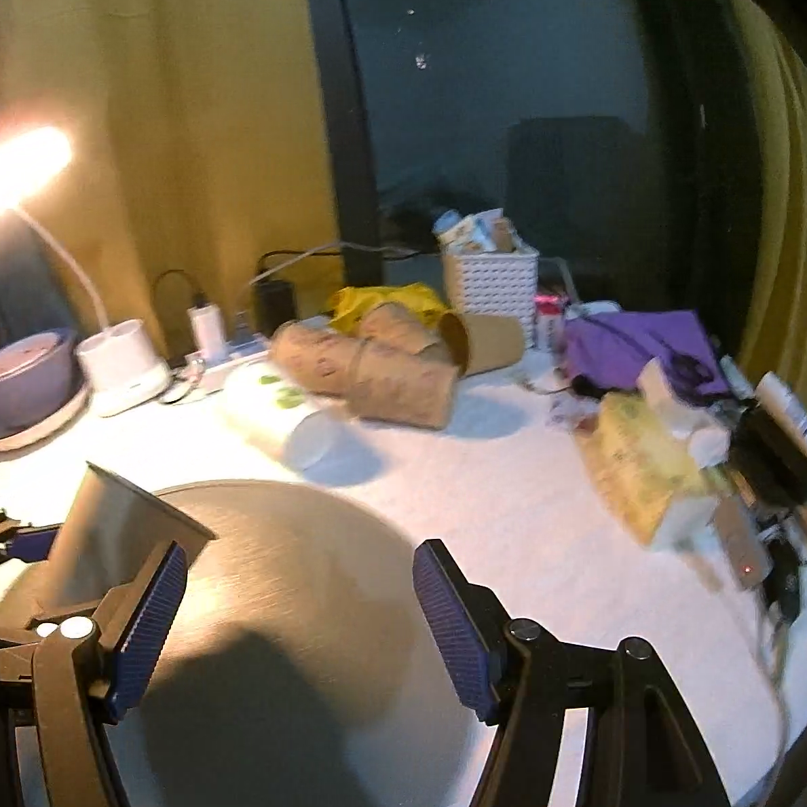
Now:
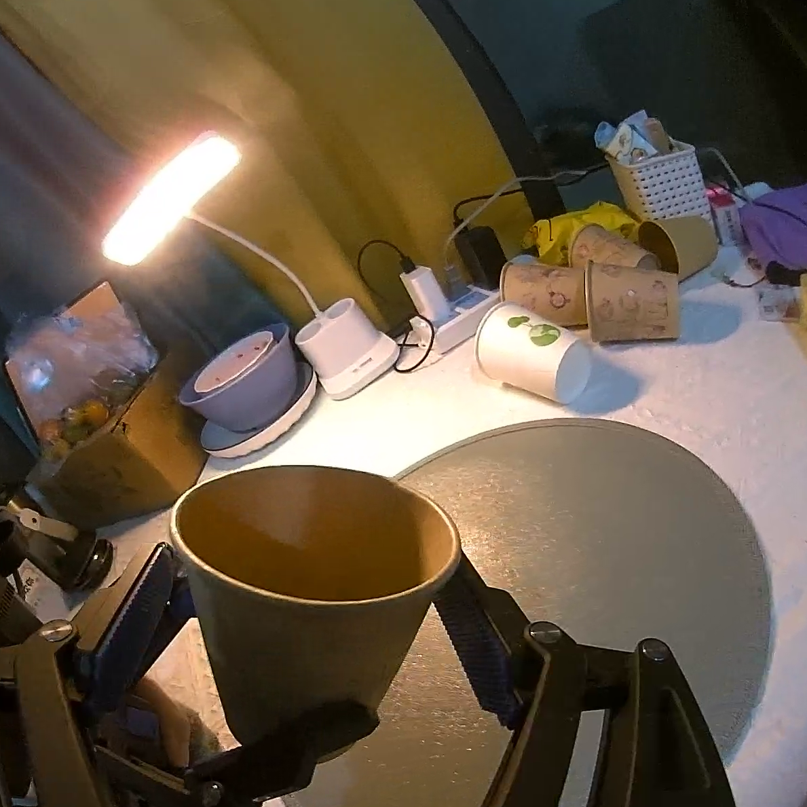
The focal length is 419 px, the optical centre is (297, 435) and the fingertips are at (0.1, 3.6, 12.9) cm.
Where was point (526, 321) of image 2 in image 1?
[276, 381]
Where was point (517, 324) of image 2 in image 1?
[267, 383]
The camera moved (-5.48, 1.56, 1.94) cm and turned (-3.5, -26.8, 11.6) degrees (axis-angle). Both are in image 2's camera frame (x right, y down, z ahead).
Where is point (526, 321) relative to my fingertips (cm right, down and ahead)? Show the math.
In image 1: (276, 381)
Lens distortion: too large to triangulate
Depth ≈ 27.7 cm
Right of the camera ≈ 17.4 cm
Down from the camera ≈ -8.7 cm
Offset = (right, down, depth) − fingertips = (17.4, -8.7, 27.7) − (0.1, 3.6, 12.9) = (17.3, -12.3, 14.8) cm
Between the fingers? no
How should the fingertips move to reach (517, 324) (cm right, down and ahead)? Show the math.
In image 1: (267, 383)
Lens distortion: too large to triangulate
Depth ≈ 28.0 cm
Right of the camera ≈ 16.7 cm
Down from the camera ≈ -8.5 cm
Offset = (right, down, depth) − fingertips = (16.7, -8.5, 28.0) − (0.1, 3.6, 12.9) = (16.6, -12.1, 15.1) cm
Between the fingers? no
